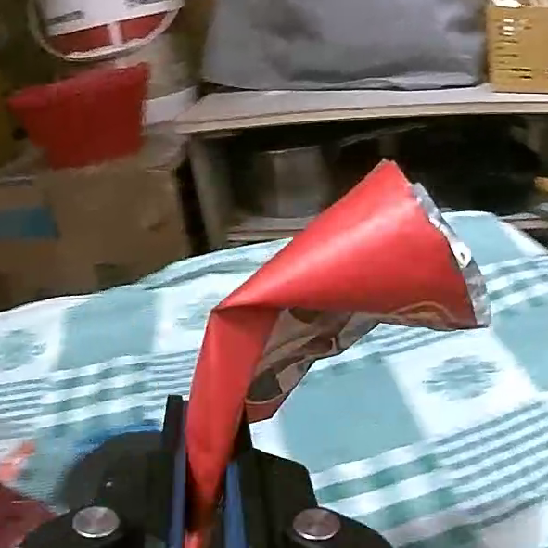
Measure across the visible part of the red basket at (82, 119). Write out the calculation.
Actual span: about 18.4 cm
Opposite edges: (26, 131), (143, 105)
Span in the image = sqrt((143 - 26)^2 + (131 - 105)^2) = 120 px
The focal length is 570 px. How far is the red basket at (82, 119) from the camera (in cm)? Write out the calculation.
Depth = focal length * actual span / span in the image = 570 * 18.4 / 120 = 87.4 cm
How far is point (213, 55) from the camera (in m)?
0.986
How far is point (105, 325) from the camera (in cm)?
45.6
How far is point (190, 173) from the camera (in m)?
0.882
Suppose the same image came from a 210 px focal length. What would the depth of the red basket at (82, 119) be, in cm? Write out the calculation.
Depth = focal length * actual span / span in the image = 210 * 18.4 / 120 = 32.2 cm
